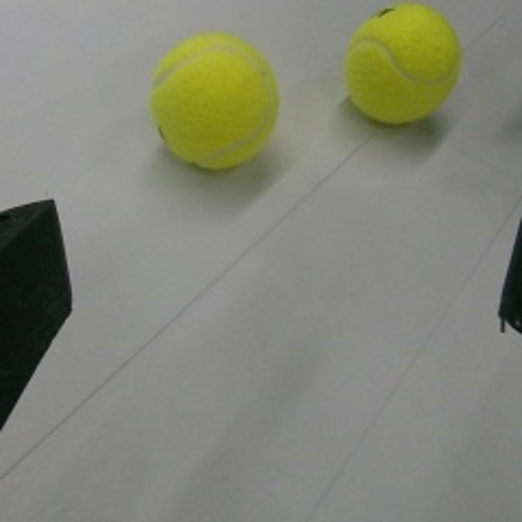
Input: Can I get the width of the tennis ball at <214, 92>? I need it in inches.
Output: Somewhere near 2.4 inches.
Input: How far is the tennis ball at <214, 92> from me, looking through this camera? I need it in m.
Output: Its depth is about 0.217 meters.
